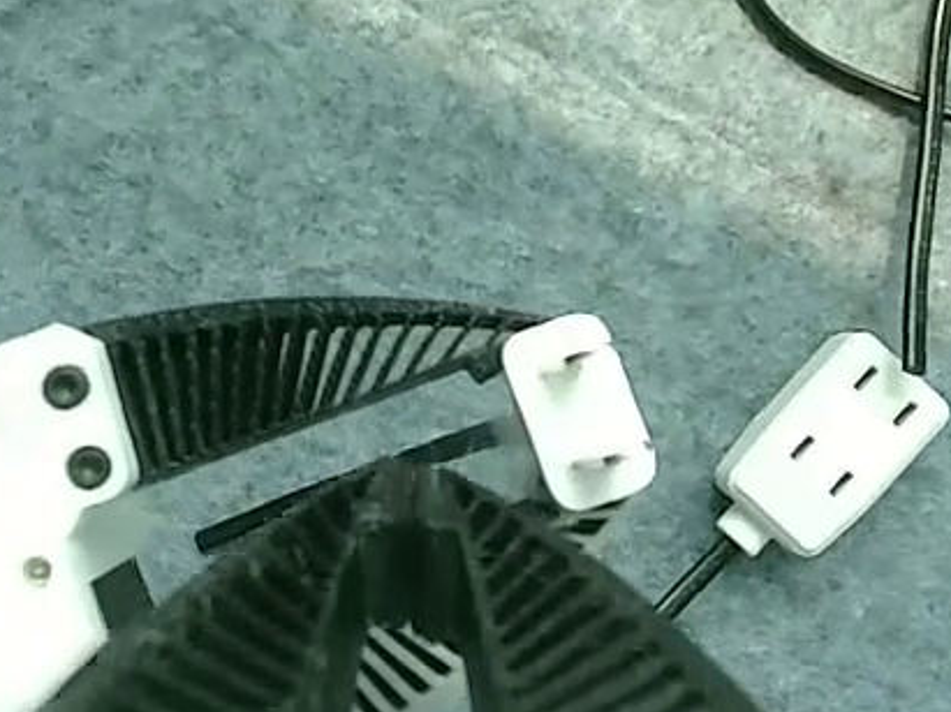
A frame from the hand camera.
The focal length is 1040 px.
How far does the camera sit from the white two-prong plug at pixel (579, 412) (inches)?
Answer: About 5.5 in.
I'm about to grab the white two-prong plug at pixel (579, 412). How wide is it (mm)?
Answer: About 16 mm.
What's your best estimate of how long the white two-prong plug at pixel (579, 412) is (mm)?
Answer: About 26 mm.
